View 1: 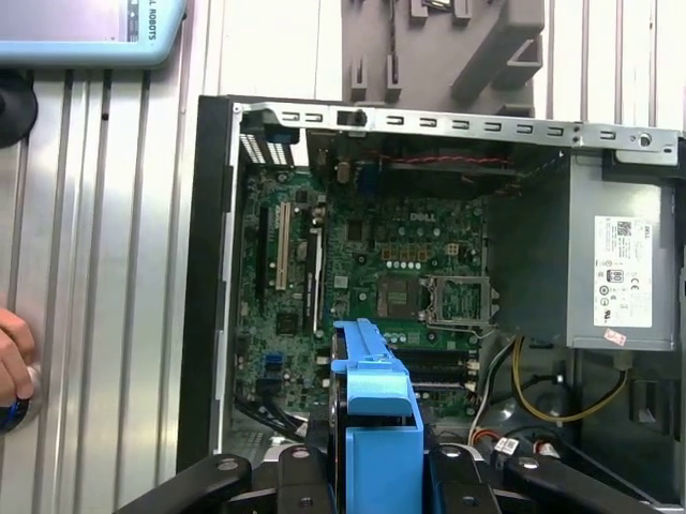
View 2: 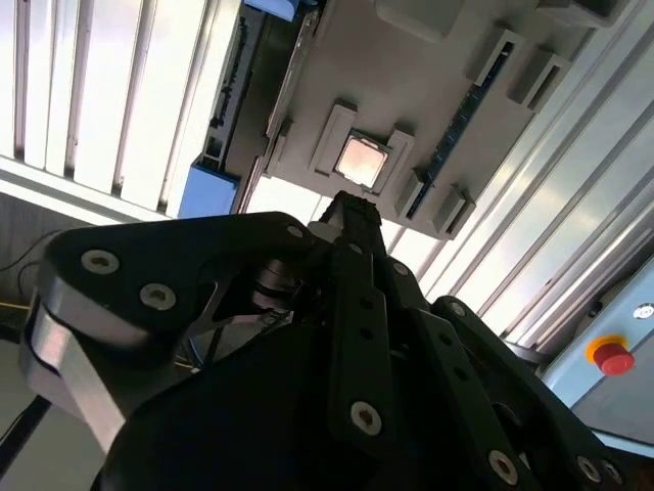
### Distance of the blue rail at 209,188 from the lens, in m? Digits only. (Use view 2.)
0.168

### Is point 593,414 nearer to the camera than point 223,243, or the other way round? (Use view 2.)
point 223,243

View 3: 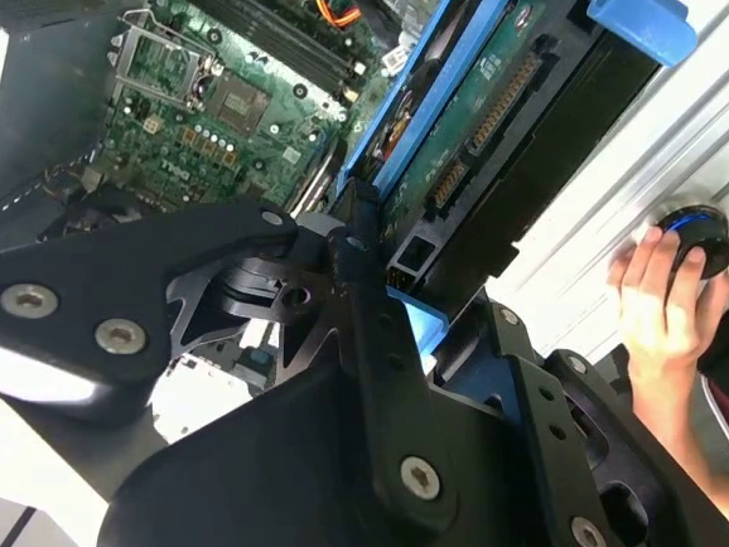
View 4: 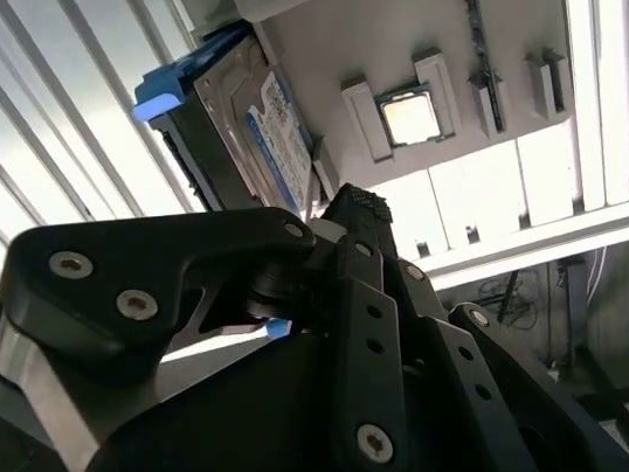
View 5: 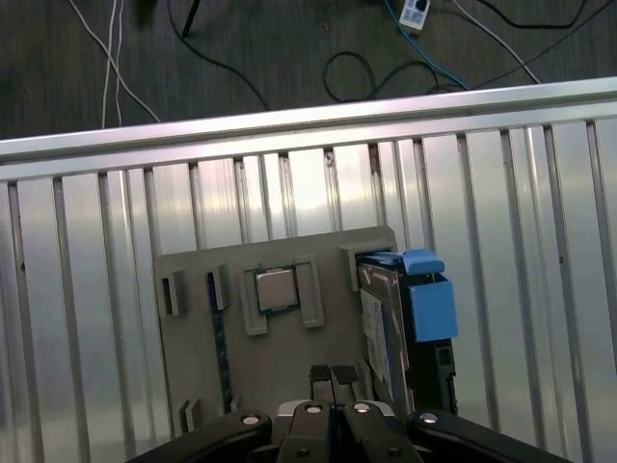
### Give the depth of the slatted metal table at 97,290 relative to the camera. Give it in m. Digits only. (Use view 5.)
0.333

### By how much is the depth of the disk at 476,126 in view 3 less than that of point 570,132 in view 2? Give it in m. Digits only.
0.202

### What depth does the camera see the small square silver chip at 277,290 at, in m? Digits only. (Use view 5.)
0.317

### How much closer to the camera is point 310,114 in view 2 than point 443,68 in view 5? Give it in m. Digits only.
0.901

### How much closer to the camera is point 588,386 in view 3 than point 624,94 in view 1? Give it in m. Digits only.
0.363

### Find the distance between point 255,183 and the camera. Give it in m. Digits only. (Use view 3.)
0.440

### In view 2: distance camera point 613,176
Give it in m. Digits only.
0.328

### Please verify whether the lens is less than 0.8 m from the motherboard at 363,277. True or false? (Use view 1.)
True

